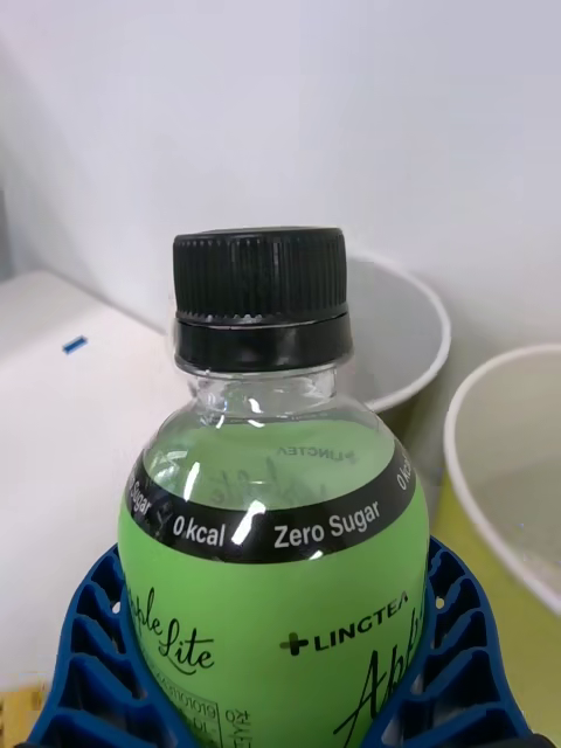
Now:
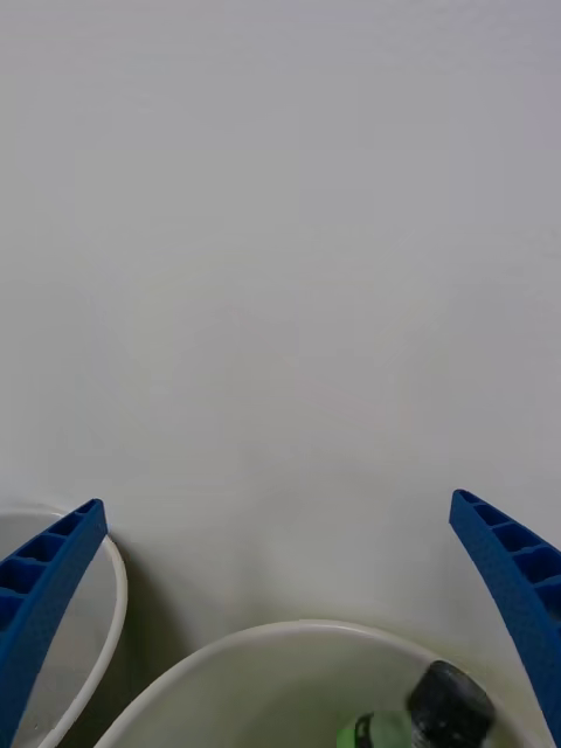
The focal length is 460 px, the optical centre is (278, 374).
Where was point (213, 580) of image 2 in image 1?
[504, 316]
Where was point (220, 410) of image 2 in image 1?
out of view
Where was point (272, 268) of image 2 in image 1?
out of view
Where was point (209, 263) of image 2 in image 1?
out of view
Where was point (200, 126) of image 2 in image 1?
out of view
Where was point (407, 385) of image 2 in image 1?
out of view
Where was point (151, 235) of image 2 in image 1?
out of view
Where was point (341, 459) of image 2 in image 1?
out of view
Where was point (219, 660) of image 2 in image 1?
[539, 355]
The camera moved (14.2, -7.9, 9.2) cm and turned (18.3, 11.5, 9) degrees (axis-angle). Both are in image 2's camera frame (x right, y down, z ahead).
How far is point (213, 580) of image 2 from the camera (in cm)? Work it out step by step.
Same point in image 1: (504, 316)
Lens distortion: small
Corrected for the turn = (504, 316) rotated by (-18.3, -11.5, -9) degrees = (399, 437)
Disparity in x = 399 - 213 = 186 px
Pixels from centre = 399 - 278 = 121 px
Depth = (focal length × move right - pixels from centre × move ahead) / disparity = (460 × 14.2 - 121 × 9.2) / 186 = (6532 - 1113.2) / 186 = 5418.8 / 186 = 29.1 cm
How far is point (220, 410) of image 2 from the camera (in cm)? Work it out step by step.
Same point in image 1: out of view, so can't triangulate
Estimated depth ≈ 23.5 cm
